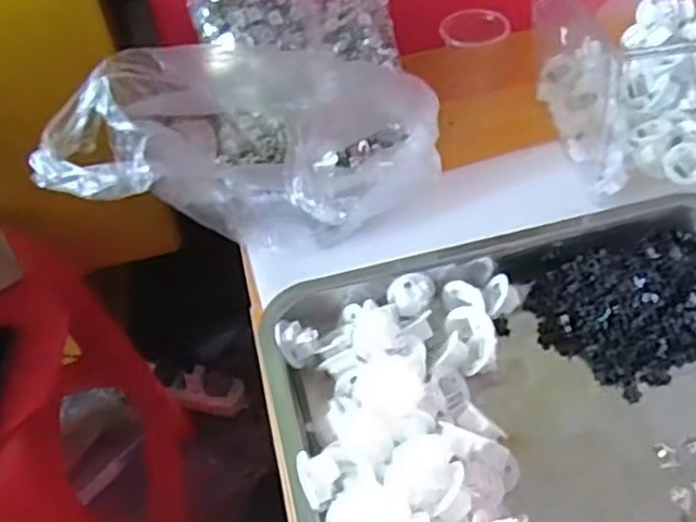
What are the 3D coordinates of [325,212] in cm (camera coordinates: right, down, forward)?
(-1.5, -3.2, 47.4)

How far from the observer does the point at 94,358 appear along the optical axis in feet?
3.318

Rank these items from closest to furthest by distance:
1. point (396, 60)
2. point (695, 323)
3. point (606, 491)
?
1. point (606, 491)
2. point (695, 323)
3. point (396, 60)

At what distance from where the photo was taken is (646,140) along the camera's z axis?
622 millimetres

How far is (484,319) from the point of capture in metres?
0.501

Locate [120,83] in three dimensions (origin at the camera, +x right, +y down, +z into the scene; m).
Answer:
(-0.159, -0.124, 0.493)

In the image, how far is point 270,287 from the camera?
0.588 metres

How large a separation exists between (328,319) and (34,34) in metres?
1.359

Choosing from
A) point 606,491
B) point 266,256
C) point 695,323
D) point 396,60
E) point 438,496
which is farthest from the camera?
point 396,60

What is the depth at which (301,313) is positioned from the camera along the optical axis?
514mm

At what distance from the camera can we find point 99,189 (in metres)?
0.492

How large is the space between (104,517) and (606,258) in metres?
1.010

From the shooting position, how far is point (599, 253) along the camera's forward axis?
0.535m

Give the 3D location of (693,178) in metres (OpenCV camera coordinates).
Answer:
(0.293, -0.070, 0.600)

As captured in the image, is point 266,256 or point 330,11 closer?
point 266,256

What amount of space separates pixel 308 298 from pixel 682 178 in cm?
33.8

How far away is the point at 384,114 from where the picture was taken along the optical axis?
0.585 meters

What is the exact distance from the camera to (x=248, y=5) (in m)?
0.669

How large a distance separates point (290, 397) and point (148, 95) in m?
0.243

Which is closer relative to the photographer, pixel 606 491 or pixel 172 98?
pixel 606 491

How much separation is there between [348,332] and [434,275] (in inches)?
3.27

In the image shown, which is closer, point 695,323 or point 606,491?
point 606,491

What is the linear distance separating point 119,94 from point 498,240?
0.322 metres
